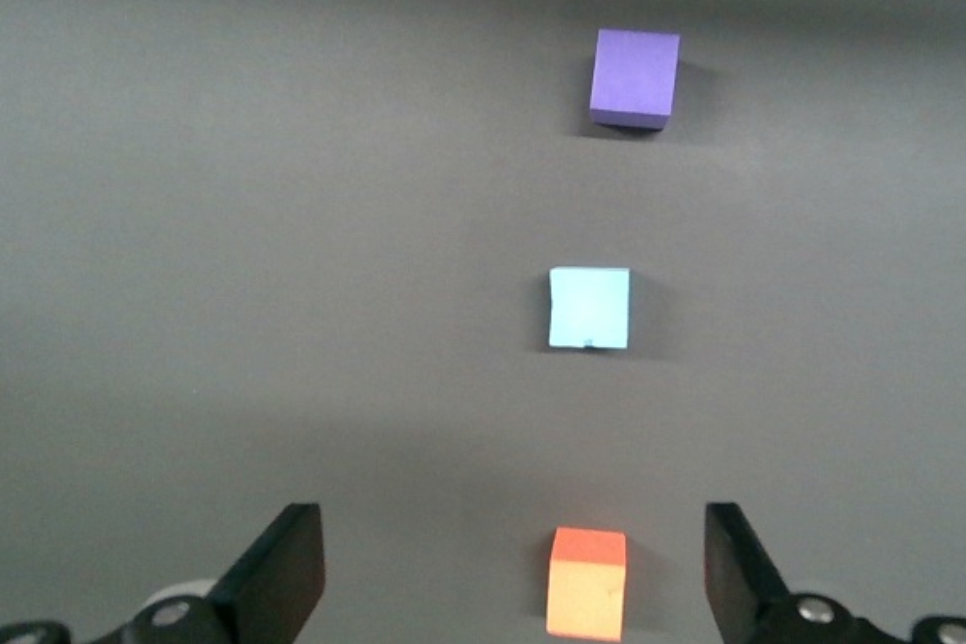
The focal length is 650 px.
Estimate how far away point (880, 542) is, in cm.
55.2
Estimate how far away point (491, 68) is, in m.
0.56
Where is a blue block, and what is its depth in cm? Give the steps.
Location: (589, 309)
Edge pixels: (548, 308), (631, 308)
Size in pixels = 631 - 548 = 83 px
Actual size ~ 6.8 cm
Depth = focal length * actual size / size in pixels = 650 * 6.8 / 83 = 53.3 cm
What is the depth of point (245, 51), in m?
0.58
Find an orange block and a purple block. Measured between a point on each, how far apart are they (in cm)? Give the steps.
Orange block: pixel (589, 584), depth ~ 51.9 cm
Purple block: pixel (636, 78), depth ~ 49.3 cm
Offset across the image ~ 39.6 cm
Depth offset = 51.9 - 49.3 = 2.6 cm
Distance = sqrt(offset across the image**2 + depth offset**2) = sqrt(39.6**2 + 2.6**2) = 39.7 cm
